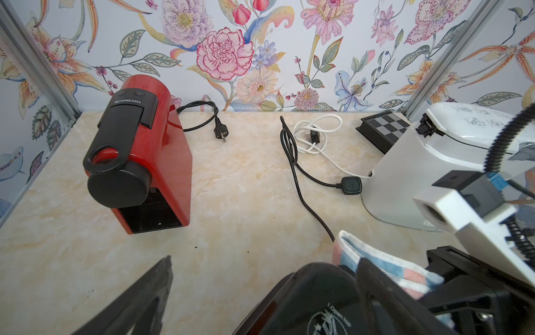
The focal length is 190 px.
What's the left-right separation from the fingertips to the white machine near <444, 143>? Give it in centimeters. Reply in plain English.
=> Measured left/right from the fingertips, the white machine near <444, 143> sits 28.2 cm to the right.
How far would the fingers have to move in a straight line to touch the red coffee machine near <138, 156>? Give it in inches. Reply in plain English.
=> Distance from the claw tips to the red coffee machine near <138, 156> is estimated at 8.2 in.
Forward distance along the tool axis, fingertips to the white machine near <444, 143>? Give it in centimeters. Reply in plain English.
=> Counting only the direction the gripper points, the white machine near <444, 143> is ahead of the jaw tips by 21.2 cm.
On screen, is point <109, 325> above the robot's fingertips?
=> No.
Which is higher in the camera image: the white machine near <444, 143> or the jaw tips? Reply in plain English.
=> The white machine near <444, 143> is higher in the camera image.
